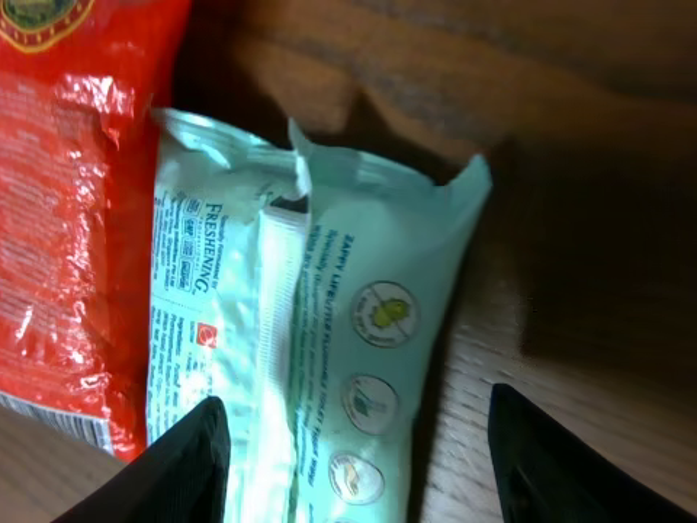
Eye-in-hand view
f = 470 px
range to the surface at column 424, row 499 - 125 mm
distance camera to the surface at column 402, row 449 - 100 mm
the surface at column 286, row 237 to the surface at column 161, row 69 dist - 47 mm
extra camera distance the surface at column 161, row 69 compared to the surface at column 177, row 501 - 32 mm
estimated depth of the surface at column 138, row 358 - 126 mm
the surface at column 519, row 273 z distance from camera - 107 mm
